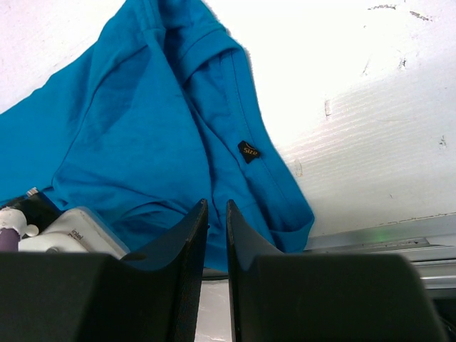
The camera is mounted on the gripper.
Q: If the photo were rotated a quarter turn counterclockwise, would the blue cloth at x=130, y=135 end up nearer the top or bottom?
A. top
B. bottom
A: B.
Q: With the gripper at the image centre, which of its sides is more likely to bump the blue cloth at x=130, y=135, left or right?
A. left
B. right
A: A.
